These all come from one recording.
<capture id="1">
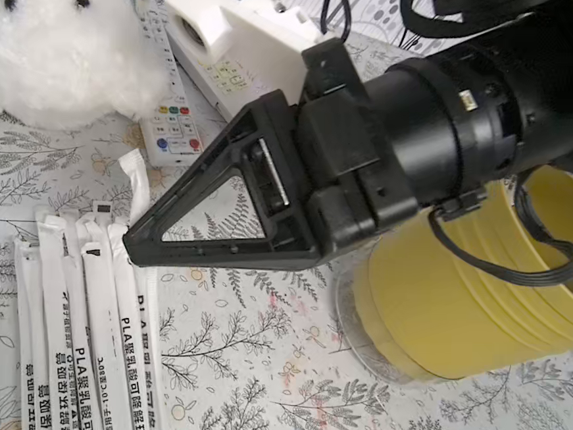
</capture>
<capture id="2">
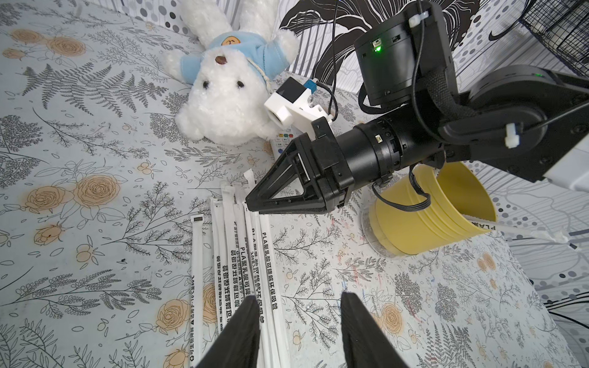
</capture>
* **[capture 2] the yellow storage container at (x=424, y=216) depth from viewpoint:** 28 cm
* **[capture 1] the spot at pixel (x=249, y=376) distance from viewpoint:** 32 cm
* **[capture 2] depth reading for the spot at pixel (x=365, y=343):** 7 cm
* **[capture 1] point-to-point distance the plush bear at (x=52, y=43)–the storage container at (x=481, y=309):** 30 cm
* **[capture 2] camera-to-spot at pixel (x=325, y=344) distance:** 26 cm
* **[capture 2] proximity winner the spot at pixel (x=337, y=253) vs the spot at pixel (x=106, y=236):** the spot at pixel (x=106, y=236)
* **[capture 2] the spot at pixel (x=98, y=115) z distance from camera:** 28 cm
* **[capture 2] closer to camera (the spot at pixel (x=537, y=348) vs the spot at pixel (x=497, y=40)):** the spot at pixel (x=537, y=348)
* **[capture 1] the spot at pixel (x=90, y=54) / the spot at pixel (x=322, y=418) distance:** 28 cm
